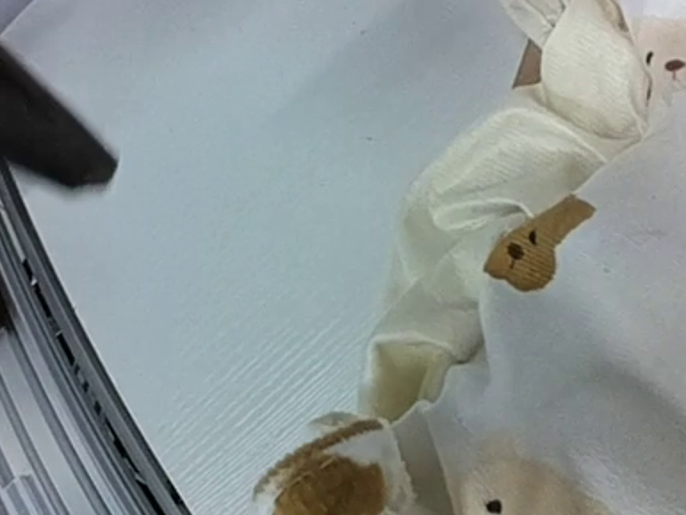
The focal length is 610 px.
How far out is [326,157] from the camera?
0.348m

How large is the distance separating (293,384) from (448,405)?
7.65 inches

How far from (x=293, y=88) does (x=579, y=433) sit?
0.301 meters

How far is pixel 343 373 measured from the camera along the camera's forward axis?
31.5 cm

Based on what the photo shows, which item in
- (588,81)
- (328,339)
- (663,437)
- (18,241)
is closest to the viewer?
(663,437)

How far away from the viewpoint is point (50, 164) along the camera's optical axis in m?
0.081

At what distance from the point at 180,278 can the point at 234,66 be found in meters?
0.143

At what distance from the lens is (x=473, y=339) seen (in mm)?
152

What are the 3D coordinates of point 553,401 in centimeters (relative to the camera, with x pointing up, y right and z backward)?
(-3.0, 4.4, -12.1)

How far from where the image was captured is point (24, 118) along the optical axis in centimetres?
8.3

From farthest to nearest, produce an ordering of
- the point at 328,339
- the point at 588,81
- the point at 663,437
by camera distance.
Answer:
1. the point at 328,339
2. the point at 588,81
3. the point at 663,437

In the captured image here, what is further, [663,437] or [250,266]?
[250,266]

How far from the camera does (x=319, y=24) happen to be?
0.375 metres

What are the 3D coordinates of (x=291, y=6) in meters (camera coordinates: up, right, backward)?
(0.168, -0.035, -0.386)

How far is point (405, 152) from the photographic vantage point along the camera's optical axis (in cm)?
33.4

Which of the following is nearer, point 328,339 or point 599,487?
point 599,487

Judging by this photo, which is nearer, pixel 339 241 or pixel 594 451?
pixel 594 451

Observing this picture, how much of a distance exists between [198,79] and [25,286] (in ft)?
0.618

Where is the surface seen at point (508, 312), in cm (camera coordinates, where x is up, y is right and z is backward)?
(-1.3, 3.8, -13.8)

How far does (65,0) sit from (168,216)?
0.856 ft

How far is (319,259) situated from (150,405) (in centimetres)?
13.4

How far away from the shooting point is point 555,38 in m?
0.193

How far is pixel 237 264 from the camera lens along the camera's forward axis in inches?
13.75
